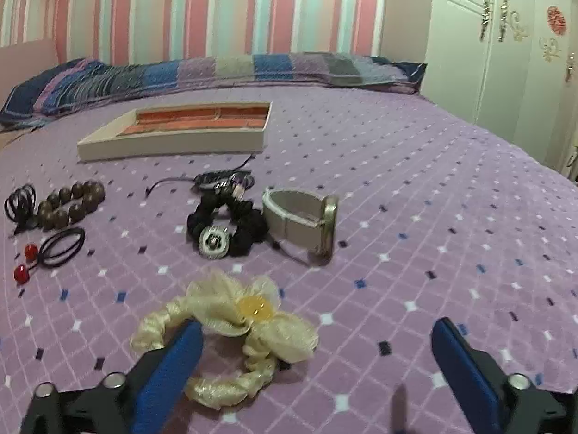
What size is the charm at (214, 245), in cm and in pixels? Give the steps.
Real size ≈ 2.4 cm
Endpoints: (214, 225), (214, 259)
Apparent size = 259 - 225 = 34 px
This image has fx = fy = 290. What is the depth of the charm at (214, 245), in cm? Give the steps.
Distance = focal length * real size / apparent size = 290 * 2.4 / 34 = 20.5 cm
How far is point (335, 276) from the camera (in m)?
0.192
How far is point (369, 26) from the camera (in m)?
1.460
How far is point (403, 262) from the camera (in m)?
0.204
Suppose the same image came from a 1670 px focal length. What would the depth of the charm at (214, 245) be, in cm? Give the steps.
Distance = focal length * real size / apparent size = 1670 * 2.4 / 34 = 117.9 cm
